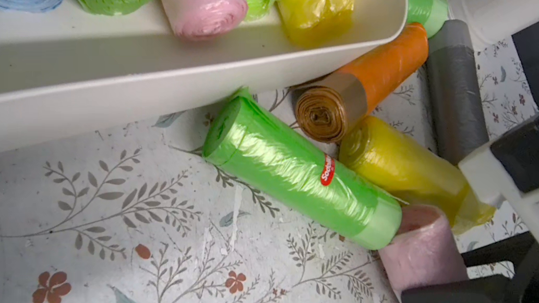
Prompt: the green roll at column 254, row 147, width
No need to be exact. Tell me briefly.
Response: For the green roll at column 254, row 147, the width is 4 cm.

